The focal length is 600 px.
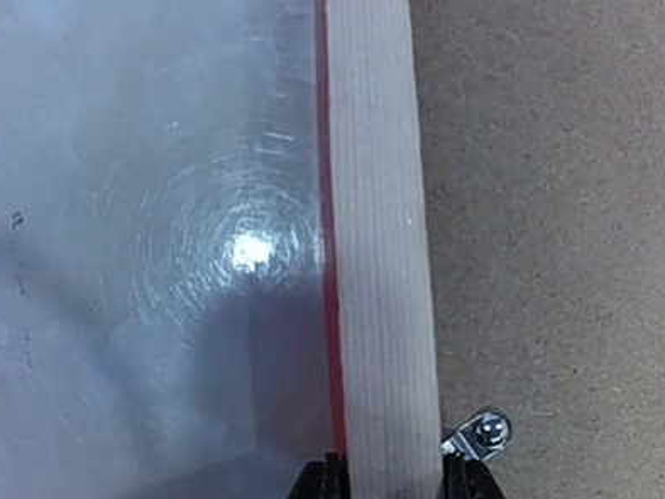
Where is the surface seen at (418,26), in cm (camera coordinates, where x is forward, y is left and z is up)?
(11.4, -1.7, 4.5)

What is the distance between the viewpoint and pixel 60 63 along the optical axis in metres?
0.112

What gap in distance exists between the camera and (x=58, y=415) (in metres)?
0.105

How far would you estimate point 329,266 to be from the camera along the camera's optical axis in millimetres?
104

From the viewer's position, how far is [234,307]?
4.37 inches

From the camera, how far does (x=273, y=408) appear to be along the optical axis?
110mm

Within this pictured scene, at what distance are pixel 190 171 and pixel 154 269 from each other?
0.066ft

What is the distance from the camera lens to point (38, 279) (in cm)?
10.8

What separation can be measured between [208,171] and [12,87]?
48mm

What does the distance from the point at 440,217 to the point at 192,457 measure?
66 millimetres

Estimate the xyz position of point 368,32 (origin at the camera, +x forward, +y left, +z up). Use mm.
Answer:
(100, -6, 38)

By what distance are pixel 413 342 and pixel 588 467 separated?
49mm

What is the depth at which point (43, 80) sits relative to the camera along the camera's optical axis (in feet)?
0.366

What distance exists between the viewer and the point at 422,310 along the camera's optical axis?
96mm

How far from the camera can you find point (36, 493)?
0.103 m

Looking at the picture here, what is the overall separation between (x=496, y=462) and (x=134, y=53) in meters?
0.108

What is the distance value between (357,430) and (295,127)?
0.193ft

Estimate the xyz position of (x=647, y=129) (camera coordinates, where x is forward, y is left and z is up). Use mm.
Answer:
(116, -69, 25)
